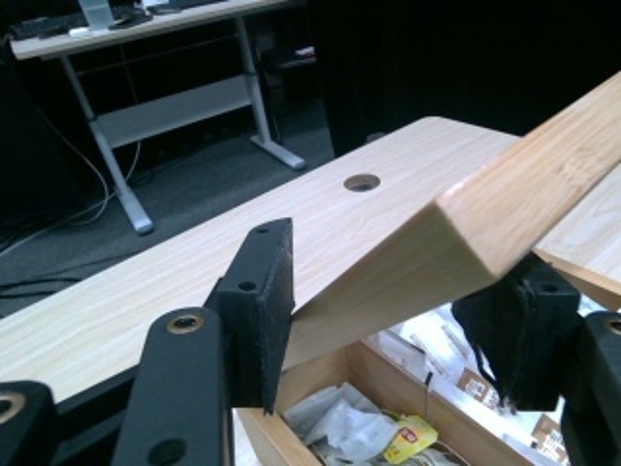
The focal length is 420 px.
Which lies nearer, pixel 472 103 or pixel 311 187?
pixel 311 187

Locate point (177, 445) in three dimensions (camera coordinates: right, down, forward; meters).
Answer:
(-0.015, 0.025, 0.050)

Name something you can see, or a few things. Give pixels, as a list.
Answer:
- lid [552,164]

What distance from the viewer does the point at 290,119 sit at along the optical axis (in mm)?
2705

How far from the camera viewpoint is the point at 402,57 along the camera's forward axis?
1.556m

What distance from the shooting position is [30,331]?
428 mm

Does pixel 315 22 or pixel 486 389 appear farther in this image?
pixel 315 22

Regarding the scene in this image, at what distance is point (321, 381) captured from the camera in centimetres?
27.7

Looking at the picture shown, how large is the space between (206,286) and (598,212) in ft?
1.430

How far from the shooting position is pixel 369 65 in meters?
1.658

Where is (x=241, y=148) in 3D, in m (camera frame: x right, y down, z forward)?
(-0.382, -0.475, 2.410)

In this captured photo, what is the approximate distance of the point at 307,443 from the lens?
237 mm

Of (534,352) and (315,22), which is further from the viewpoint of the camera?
(315,22)

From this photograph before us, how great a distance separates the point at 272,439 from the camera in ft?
0.718

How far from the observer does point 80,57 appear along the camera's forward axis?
175.8 cm

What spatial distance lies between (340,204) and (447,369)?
1.000 feet

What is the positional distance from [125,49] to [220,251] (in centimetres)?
170.6

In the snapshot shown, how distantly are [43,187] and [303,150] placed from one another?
1191 mm
